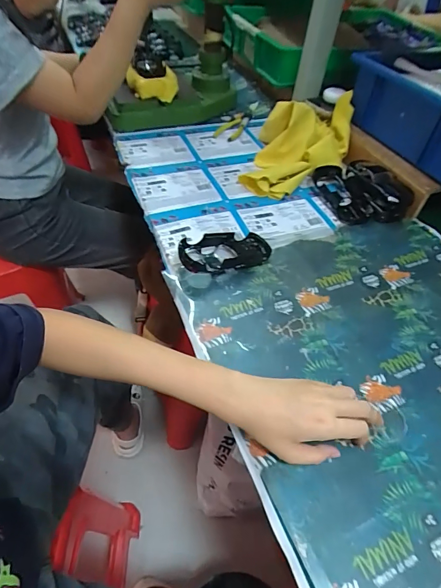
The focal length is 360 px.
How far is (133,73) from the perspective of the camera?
2.561 feet

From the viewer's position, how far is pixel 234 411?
325 mm

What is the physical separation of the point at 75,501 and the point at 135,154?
2.085 feet

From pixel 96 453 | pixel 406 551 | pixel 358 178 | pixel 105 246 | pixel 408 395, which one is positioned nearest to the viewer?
pixel 406 551

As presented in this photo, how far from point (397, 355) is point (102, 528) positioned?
24.72 inches

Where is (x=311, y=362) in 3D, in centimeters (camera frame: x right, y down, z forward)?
(10.5, 8.0, 42.1)

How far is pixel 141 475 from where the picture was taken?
3.285ft

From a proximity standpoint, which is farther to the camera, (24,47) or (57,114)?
(57,114)

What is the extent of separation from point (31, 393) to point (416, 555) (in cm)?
54.0

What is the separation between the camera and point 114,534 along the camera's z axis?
29.45 inches

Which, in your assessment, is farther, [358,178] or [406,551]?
[358,178]

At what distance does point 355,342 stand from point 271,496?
210 mm

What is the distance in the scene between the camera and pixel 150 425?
108.4cm

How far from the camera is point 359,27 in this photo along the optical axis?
121.2cm

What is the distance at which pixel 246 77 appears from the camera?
108.9cm

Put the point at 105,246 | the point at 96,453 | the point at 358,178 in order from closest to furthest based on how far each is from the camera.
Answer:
the point at 358,178
the point at 105,246
the point at 96,453

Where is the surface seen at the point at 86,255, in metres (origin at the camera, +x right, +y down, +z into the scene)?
(-0.324, -0.093, 0.877)

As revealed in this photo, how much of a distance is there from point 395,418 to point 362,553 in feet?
0.444

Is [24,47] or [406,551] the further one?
[24,47]

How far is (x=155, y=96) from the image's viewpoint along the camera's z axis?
0.787 metres

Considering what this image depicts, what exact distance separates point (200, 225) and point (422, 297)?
34.5cm

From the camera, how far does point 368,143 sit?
2.258 feet

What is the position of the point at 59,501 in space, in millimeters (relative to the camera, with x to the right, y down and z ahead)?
(-225, 289, 505)
